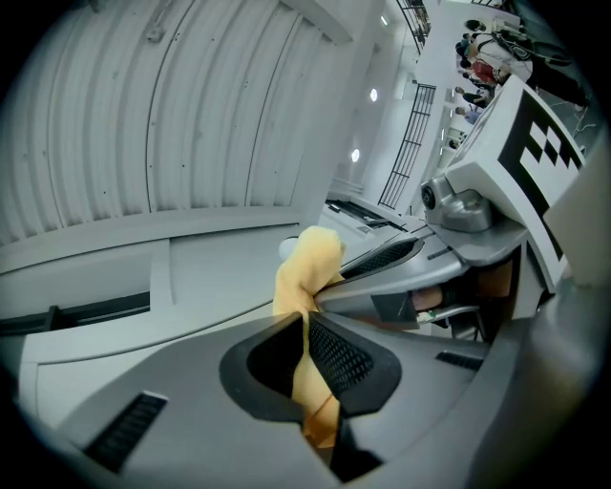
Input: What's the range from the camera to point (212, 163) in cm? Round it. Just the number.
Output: 86
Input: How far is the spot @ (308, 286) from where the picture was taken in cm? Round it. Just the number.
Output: 11
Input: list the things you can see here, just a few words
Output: grippers, soft yellow item, checkered marker, people, railing, lights
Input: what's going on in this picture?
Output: a gripper with black padded fingers is holding something soft and yellow, with another gripper nearby and people in the background of a white room.
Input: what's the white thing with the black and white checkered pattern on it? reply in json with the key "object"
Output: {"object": "panel with a square black and white marker"}
